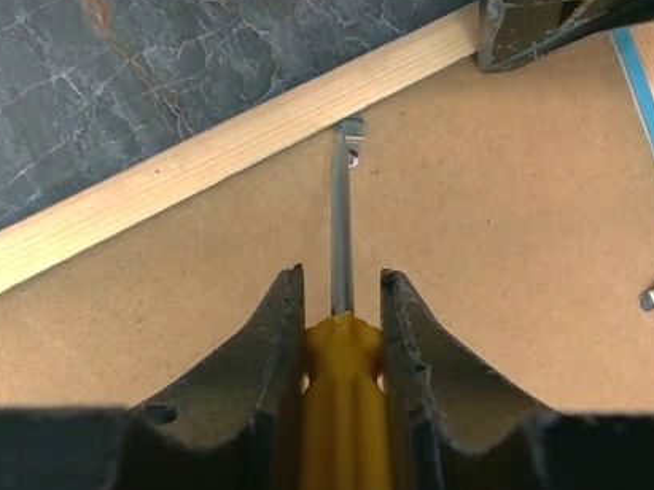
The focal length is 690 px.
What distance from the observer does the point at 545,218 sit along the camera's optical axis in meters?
0.244

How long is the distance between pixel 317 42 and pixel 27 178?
0.098 meters

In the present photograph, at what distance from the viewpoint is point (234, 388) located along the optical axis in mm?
85

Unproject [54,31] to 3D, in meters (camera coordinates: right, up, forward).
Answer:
(-0.079, 0.062, 0.199)

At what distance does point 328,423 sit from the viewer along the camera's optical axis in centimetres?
10.7

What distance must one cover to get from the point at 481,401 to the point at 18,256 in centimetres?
15.3

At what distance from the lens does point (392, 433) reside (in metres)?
0.091

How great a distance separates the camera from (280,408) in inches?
3.16

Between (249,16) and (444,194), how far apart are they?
86 mm

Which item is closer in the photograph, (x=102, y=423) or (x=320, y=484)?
(x=102, y=423)

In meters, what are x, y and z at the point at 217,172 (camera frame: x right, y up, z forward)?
(-0.032, 0.022, 0.205)

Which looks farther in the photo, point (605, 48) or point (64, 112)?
point (605, 48)

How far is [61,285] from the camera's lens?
202 millimetres

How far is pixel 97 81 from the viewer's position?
0.204m

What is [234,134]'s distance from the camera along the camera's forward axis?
20.7 cm

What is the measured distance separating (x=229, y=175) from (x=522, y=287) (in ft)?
0.364

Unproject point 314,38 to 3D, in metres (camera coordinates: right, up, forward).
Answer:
(-0.004, 0.067, 0.222)

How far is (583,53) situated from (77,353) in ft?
0.646

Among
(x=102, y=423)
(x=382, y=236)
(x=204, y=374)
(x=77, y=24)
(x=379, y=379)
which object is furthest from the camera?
(x=382, y=236)

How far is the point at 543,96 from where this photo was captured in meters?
0.239

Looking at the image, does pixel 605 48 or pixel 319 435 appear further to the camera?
pixel 605 48

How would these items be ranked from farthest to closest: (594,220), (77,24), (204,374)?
(594,220)
(77,24)
(204,374)

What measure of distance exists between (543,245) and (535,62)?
2.56 inches
